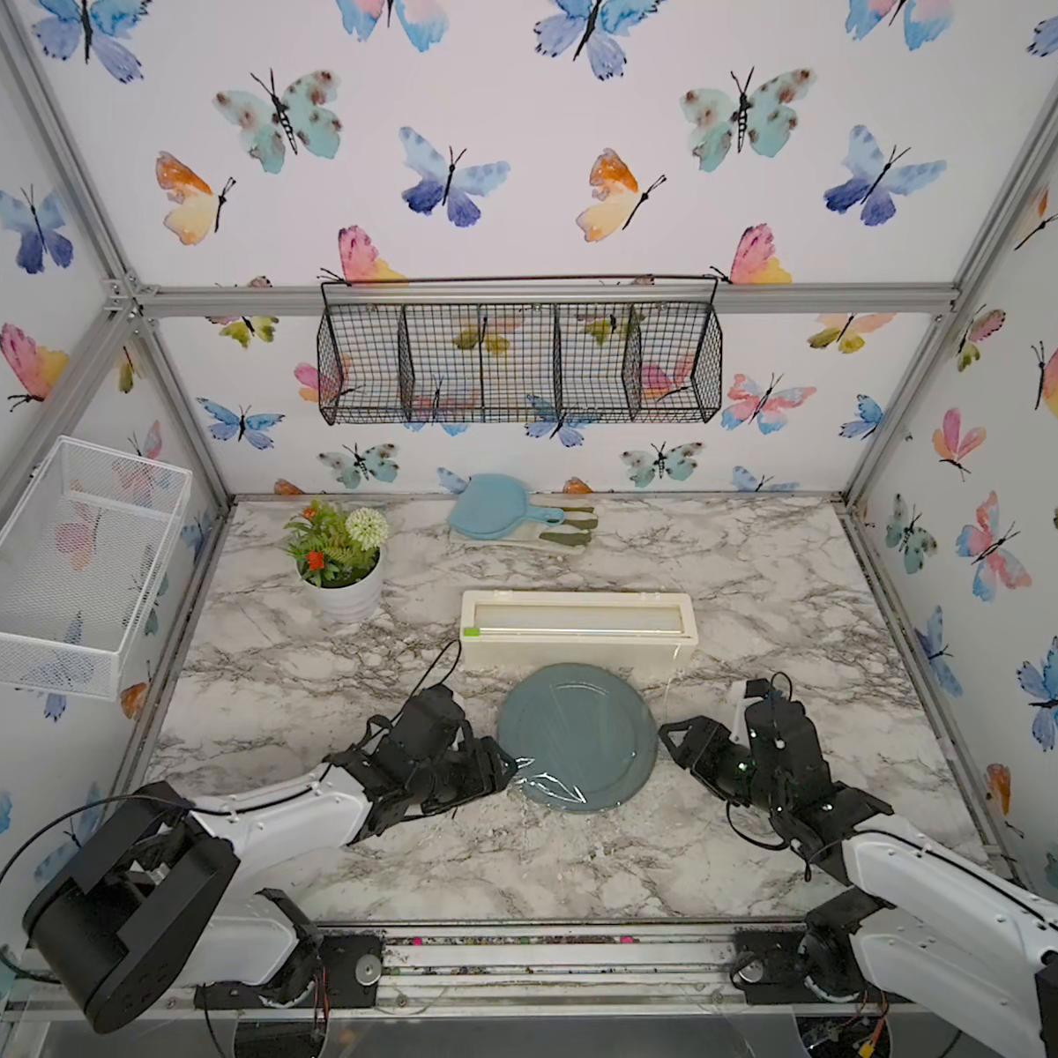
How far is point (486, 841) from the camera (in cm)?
85.0
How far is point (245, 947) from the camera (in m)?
0.571
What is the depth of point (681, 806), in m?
0.876
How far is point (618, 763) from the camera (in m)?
0.904
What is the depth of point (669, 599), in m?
0.996
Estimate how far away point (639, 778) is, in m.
0.880
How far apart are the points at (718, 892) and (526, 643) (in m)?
0.393
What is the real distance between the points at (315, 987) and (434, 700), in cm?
34.6
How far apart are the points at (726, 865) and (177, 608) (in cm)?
93.7
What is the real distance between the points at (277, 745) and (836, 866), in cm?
70.3
